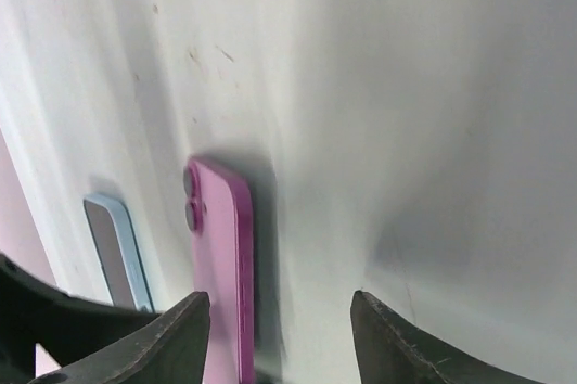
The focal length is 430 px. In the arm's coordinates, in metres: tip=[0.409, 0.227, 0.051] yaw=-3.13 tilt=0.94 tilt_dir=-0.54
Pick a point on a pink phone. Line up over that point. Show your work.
Pink phone: at (219, 204)
Spot straight below the gripper: (346, 258)
Error right in the image ≈ -0.061 m
Error up in the image ≈ 0.012 m
Image right, in the arm's axes = (cos(yaw), sin(yaw)) = (cos(-3.13), sin(-3.13)) = (-1.000, -0.012)
Image up, in the arm's axes = (-sin(yaw), cos(yaw)) = (0.012, -1.000)
Move = error right · image right + error up · image up = -0.061 · (-1.000, -0.012) + 0.012 · (0.012, -1.000) = (0.061, -0.011) m
Target = tip + move = (0.409, 0.227) + (0.061, -0.011) = (0.470, 0.216) m
Length of the move = √(0.061² + (-0.011)²) = 0.062 m
Lined up already (within 0.02 m)? 0.062 ≥ 0.02, so no
